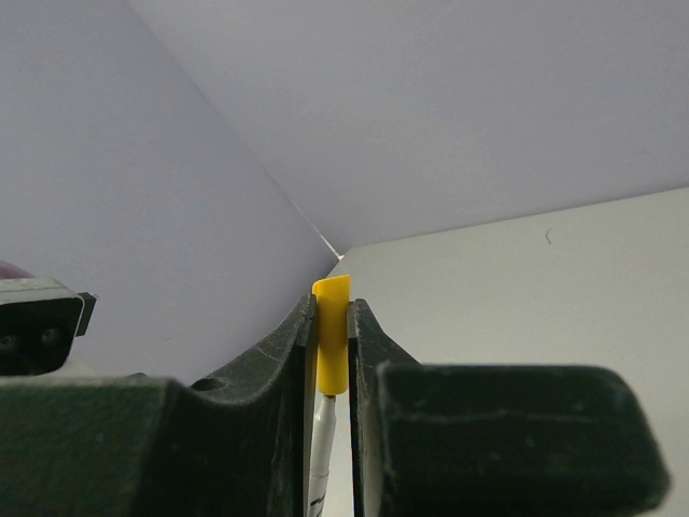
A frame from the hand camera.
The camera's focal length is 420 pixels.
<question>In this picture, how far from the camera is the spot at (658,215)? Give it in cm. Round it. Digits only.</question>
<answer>47</answer>
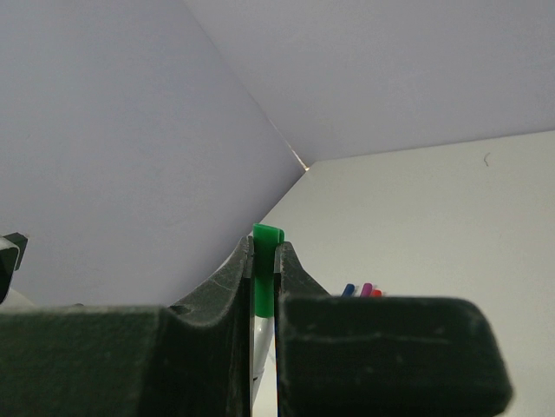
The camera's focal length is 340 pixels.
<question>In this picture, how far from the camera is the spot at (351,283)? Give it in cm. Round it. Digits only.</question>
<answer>50</answer>
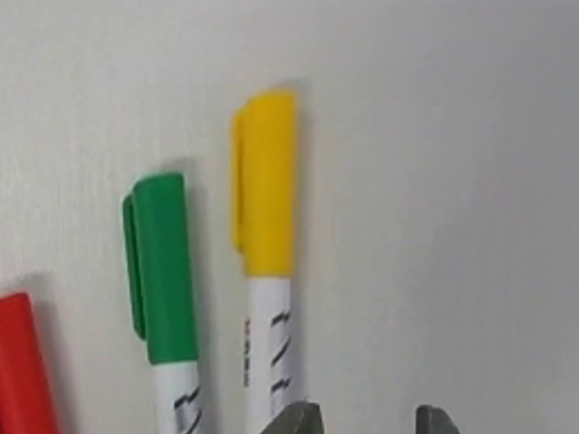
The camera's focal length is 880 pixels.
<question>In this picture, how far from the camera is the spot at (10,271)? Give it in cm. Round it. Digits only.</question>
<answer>20</answer>
